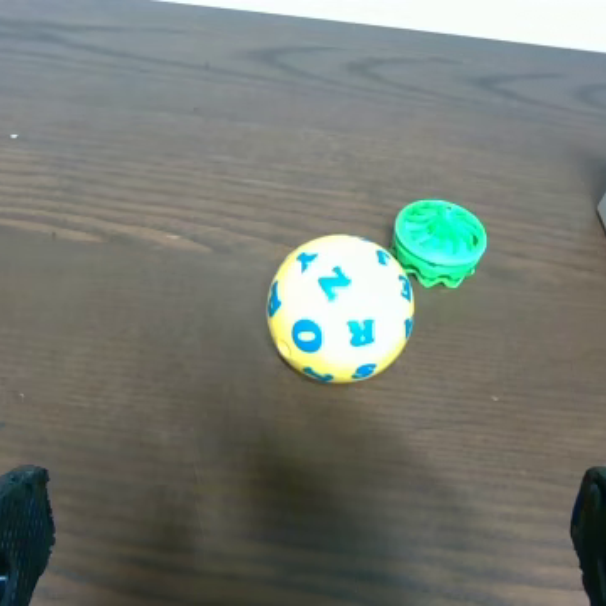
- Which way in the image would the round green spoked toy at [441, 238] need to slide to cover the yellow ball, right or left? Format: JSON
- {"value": "left"}
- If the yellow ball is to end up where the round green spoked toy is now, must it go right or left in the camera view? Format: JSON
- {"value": "right"}
